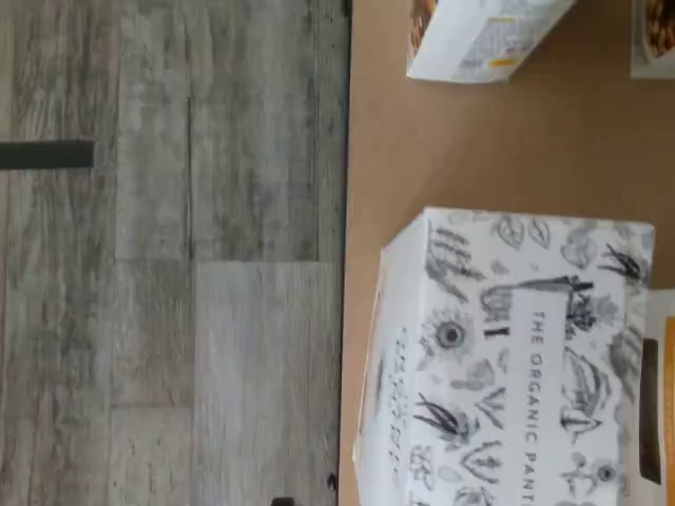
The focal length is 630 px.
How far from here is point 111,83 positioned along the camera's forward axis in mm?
430

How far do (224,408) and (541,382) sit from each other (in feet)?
0.96

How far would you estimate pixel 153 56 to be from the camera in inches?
17.00

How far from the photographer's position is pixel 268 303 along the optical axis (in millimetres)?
427

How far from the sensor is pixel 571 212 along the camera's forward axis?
1.179 feet

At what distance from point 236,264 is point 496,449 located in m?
0.29

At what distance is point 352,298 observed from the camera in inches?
13.97

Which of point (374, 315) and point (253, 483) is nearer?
point (374, 315)

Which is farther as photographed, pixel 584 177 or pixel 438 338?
pixel 584 177

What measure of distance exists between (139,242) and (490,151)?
0.23 meters

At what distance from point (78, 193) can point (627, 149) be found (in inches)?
13.51

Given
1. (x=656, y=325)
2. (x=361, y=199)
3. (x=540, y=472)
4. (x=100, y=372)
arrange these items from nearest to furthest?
(x=540, y=472) → (x=656, y=325) → (x=361, y=199) → (x=100, y=372)

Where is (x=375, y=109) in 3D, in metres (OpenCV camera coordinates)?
(0.017, -0.088, 0.360)

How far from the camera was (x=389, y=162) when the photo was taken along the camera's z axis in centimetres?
35.9

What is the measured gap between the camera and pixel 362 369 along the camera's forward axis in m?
0.35

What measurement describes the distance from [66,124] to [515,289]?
1.181 feet

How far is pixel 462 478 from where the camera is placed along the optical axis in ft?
0.55

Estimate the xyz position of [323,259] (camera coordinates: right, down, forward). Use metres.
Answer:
(-0.016, -0.003, 0.429)

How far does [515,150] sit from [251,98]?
182 millimetres

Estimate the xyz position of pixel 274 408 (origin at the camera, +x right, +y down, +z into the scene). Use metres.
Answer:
(-0.048, 0.096, 0.423)

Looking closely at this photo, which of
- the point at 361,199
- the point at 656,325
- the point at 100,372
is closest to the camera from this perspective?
the point at 656,325

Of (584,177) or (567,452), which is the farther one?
(584,177)

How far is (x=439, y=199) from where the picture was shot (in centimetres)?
35.8
